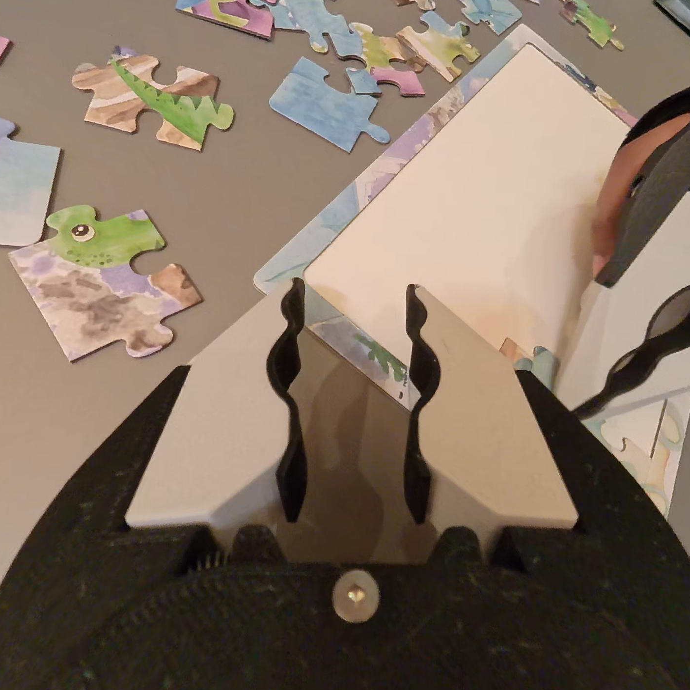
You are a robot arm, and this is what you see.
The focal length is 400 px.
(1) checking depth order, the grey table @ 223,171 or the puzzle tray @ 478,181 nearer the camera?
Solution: When the grey table @ 223,171 and the puzzle tray @ 478,181 are compared by distance to the camera, the closer is the grey table.
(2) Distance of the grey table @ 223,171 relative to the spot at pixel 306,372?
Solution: The segment joining the spot at pixel 306,372 and the grey table @ 223,171 has a length of 98 millimeters.
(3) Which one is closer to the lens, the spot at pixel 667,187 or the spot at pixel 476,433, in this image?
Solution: When the spot at pixel 667,187 and the spot at pixel 476,433 are compared by distance to the camera, the closer is the spot at pixel 476,433.
